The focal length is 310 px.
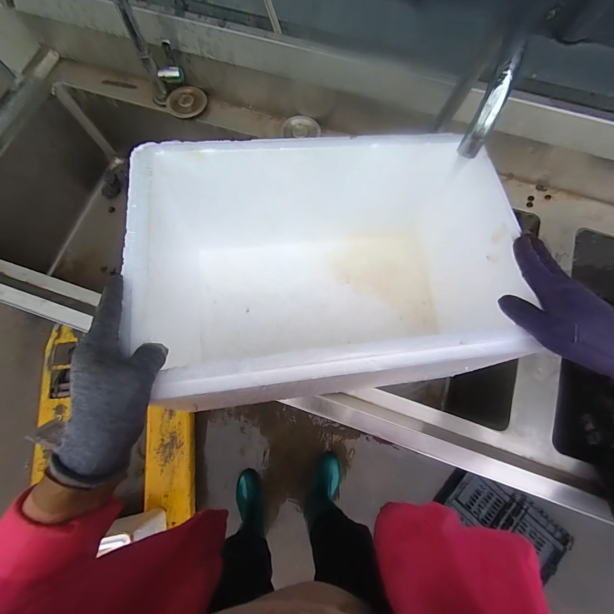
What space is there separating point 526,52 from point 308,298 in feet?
1.66

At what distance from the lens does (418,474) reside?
114.1 centimetres

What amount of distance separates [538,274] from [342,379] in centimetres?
29.7

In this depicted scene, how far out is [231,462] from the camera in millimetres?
1140

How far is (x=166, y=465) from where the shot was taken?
104.5cm

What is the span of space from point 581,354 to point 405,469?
40.37 inches

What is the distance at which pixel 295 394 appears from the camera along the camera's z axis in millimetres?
488

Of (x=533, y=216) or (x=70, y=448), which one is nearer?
(x=70, y=448)

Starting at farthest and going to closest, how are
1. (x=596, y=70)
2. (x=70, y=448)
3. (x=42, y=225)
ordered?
(x=42, y=225) → (x=596, y=70) → (x=70, y=448)

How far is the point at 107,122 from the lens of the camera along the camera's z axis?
76.2 centimetres

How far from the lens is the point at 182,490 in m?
1.03

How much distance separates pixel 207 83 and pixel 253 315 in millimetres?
524

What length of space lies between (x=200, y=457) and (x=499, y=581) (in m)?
1.25

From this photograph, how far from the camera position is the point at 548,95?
19.82 inches

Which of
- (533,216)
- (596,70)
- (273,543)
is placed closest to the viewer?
(596,70)

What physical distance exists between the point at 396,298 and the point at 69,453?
46.3cm

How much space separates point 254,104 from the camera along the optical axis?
678 mm

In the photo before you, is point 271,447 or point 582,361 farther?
point 271,447

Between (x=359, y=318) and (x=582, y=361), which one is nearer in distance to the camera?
(x=582, y=361)

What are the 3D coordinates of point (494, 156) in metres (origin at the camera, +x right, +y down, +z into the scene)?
(0.356, -0.285, 0.596)

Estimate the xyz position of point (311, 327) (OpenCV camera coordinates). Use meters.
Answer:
(0.008, 0.034, 0.529)

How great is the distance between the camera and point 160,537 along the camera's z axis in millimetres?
315

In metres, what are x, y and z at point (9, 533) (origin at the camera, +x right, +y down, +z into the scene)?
(-0.215, 0.164, 0.227)
